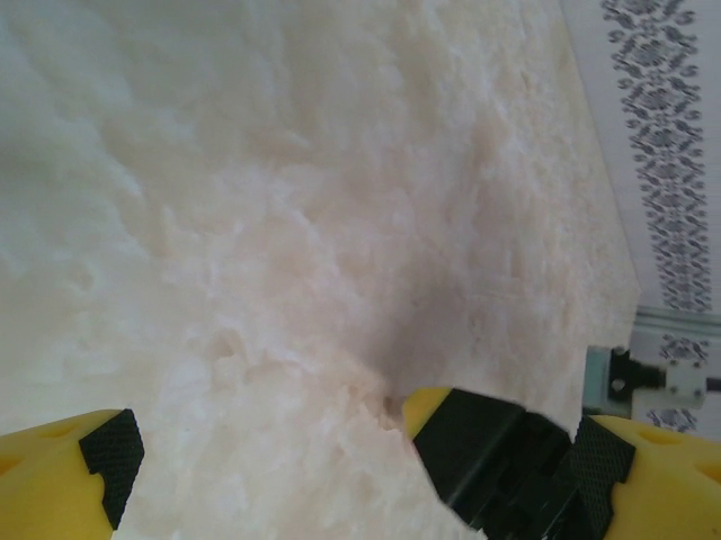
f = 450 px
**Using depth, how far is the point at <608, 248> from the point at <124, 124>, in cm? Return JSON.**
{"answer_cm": 65.8}

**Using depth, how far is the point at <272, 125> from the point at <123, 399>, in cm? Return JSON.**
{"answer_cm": 13.6}

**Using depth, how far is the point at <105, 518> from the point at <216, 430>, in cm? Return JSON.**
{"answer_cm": 12.3}

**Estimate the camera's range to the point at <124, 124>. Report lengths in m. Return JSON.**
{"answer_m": 0.164}

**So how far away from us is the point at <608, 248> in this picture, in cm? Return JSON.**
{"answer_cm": 63.8}

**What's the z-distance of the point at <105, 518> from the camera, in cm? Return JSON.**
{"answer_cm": 8.5}

